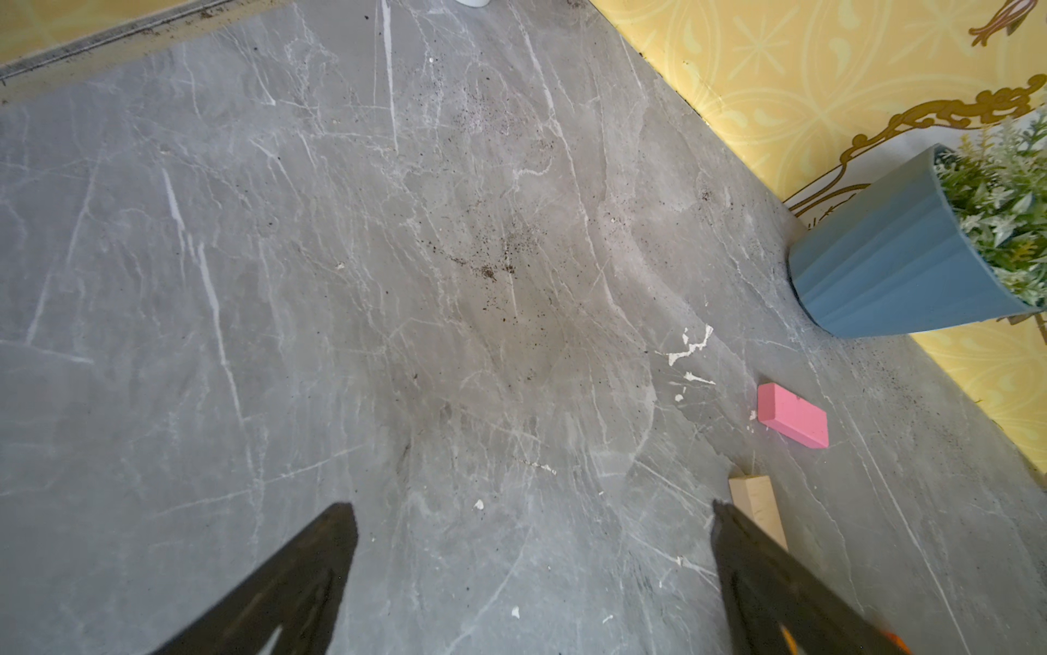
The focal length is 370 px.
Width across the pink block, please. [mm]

33 mm

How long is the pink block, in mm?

64 mm

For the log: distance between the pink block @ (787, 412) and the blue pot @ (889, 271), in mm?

133 mm

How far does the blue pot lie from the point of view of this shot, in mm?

287 mm

